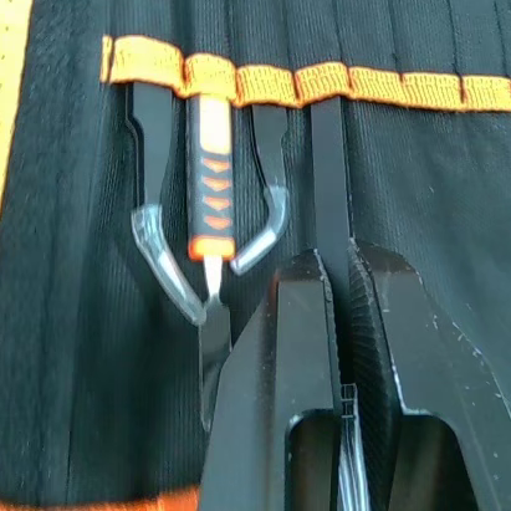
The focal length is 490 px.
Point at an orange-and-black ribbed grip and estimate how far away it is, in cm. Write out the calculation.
Pixel: (211, 218)
Edges: (206, 96), (212, 255)
Apparent span = sqrt((212 - 206)^2 + (255 - 96)^2) = 159 px
Real span: about 3.6 cm
Depth = focal length * real span / apparent span = 490 * 3.6 / 159 = 11.1 cm
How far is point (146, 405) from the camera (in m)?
0.09
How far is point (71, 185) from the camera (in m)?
0.10
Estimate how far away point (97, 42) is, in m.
0.11
